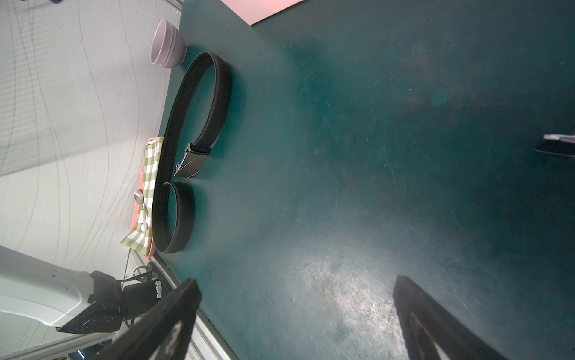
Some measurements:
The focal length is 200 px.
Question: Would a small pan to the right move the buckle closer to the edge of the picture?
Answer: yes

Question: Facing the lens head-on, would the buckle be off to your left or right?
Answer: right

